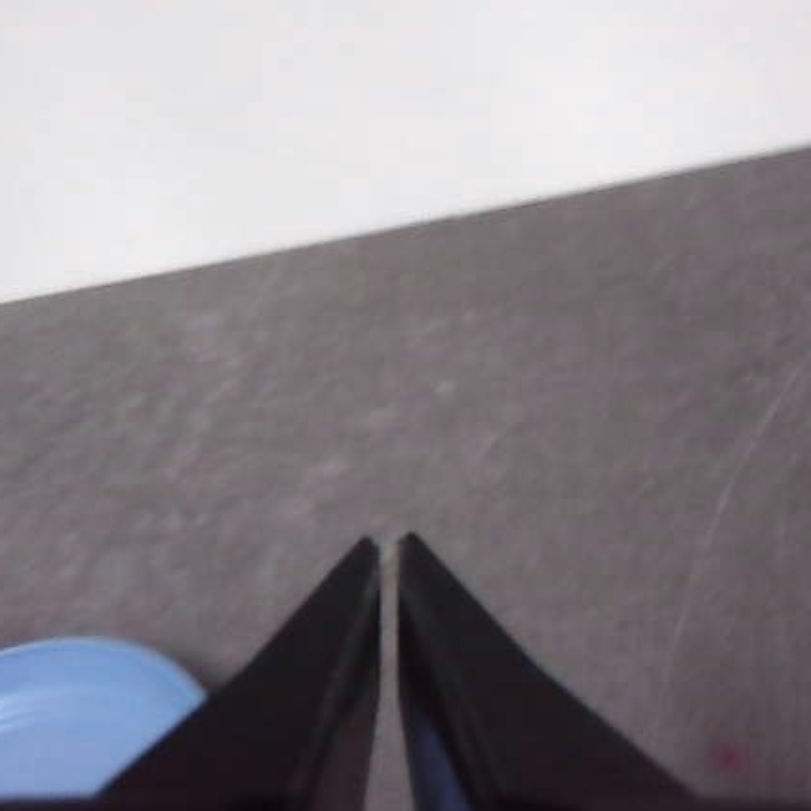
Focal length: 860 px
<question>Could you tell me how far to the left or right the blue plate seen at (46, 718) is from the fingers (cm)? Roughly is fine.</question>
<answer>Should be 14 cm left.</answer>
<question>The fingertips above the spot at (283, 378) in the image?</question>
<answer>No.</answer>
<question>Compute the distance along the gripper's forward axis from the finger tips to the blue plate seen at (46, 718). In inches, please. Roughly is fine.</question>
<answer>7 in more.</answer>
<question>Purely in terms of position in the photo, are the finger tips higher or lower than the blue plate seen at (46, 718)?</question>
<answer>The finger tips are higher in the photo.</answer>
